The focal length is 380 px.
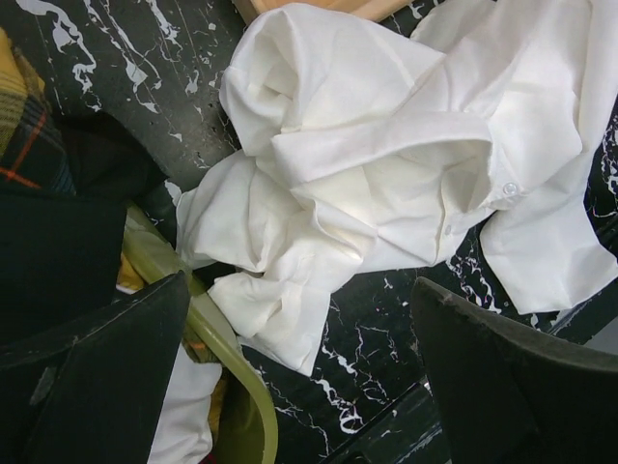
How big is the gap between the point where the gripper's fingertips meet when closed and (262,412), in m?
0.121

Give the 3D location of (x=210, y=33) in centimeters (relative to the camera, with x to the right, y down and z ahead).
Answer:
(-8.2, -18.1, 33.9)

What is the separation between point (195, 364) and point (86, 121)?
179 mm

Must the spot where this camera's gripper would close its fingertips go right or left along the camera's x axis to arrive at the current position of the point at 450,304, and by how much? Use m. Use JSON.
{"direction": "right", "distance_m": 0.045}

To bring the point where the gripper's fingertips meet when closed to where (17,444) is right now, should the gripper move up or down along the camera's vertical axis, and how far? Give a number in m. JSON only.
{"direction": "down", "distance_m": 0.017}

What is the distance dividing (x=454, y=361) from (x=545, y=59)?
0.345 metres

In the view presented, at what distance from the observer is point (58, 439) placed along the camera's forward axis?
72mm

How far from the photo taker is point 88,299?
182mm

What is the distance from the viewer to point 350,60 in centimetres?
28.9

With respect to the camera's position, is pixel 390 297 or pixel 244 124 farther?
pixel 390 297

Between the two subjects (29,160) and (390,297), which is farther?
(390,297)

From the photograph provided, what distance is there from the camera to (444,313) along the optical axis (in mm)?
113

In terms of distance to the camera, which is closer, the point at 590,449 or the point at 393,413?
the point at 590,449

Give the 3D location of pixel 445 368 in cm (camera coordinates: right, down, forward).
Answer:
(4.3, 4.0, 11.2)

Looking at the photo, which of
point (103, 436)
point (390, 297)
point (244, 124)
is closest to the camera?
point (103, 436)

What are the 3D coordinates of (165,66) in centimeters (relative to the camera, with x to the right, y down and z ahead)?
(-12.2, -15.0, 33.5)

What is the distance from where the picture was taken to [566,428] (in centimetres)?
6.2

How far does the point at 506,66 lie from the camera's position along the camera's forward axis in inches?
12.11

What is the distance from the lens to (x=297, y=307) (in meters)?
0.325

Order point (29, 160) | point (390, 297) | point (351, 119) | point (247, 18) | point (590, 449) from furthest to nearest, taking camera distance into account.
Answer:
1. point (390, 297)
2. point (247, 18)
3. point (351, 119)
4. point (29, 160)
5. point (590, 449)

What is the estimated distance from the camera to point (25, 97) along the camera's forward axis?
16.7 cm

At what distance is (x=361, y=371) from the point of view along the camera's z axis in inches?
17.26

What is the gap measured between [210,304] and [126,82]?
21.1 centimetres

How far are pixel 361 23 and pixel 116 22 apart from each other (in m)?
0.208

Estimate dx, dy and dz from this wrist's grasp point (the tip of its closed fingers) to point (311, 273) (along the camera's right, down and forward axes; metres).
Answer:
(0.010, 0.015, 0.190)

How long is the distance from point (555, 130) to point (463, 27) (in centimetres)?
13.4

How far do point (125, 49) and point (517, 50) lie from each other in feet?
1.079
